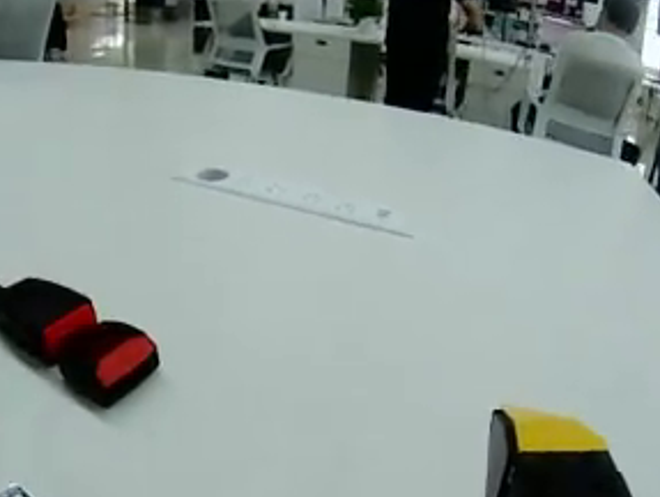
In this image, the depth of point (100,327) is roughly 27.9 cm.
The segment joining point (327,449) and point (261,150) has a length of 54.1 cm.
Between point (378,240) and point (513,424), the object deeper in the scene is point (378,240).
The depth at point (290,97) is 108.9 cm.
As far as I can tell, point (408,125) is 99.3 cm from the camera.
Between point (327,449) and point (261,150), the lens is nearest to point (327,449).
